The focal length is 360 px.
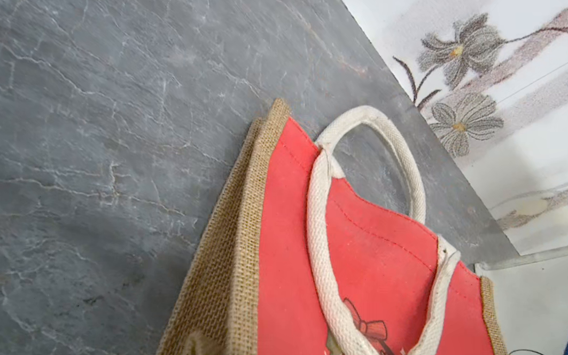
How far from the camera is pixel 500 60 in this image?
0.515 metres

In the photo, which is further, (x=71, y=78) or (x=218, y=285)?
(x=71, y=78)

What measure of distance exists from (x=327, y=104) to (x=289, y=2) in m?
0.096

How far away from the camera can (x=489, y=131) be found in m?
0.576

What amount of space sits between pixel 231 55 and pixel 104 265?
0.167 meters

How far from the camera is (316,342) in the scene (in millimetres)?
179

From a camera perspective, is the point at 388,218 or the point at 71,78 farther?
the point at 388,218

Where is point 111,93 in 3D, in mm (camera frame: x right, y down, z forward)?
(-87, -39, 182)

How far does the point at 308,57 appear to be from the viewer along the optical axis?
34.2 centimetres

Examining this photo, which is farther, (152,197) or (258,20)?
(258,20)

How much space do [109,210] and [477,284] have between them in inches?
13.67

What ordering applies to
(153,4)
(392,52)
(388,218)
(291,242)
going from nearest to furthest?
(291,242)
(153,4)
(388,218)
(392,52)

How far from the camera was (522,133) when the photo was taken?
56.8cm

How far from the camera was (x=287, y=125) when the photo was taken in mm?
252

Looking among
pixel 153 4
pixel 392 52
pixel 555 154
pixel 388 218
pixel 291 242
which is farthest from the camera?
pixel 555 154

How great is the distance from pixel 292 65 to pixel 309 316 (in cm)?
20.5

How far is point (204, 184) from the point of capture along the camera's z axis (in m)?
0.202

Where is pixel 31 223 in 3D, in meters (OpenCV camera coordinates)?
(-0.099, 0.017, 0.134)

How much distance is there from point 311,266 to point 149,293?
3.59 inches

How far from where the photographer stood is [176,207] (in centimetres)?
18.3

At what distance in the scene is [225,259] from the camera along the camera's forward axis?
0.161 m

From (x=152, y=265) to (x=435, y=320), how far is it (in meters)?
0.206

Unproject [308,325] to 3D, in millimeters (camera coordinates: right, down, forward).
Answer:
(12, 72, 179)
